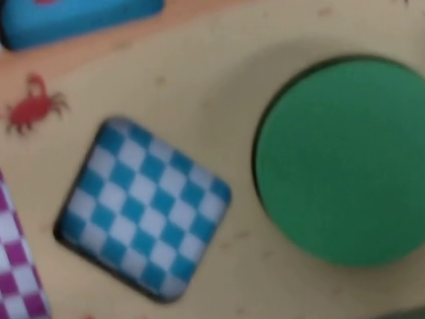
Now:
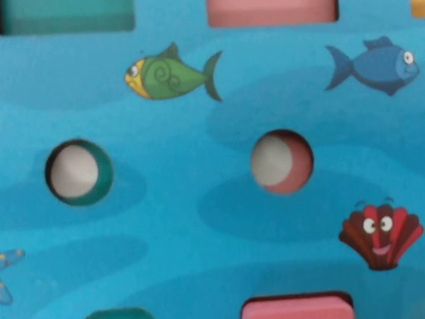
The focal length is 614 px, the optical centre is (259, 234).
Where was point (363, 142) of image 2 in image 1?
out of view
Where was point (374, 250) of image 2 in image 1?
out of view
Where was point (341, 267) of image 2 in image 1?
out of view
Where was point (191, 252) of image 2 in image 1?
out of view
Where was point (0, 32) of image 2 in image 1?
out of view
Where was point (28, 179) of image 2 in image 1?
out of view
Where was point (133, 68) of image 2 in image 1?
out of view
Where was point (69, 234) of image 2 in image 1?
out of view
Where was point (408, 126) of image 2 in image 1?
out of view
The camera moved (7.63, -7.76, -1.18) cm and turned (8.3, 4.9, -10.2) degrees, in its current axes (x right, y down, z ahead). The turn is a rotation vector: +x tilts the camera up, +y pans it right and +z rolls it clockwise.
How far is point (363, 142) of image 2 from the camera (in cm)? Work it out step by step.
Match in image 1: out of view, so can't triangulate
Depth ≈ 12.7 cm
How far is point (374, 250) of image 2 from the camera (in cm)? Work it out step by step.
Match in image 1: out of view, so can't triangulate
Depth ≈ 12.9 cm
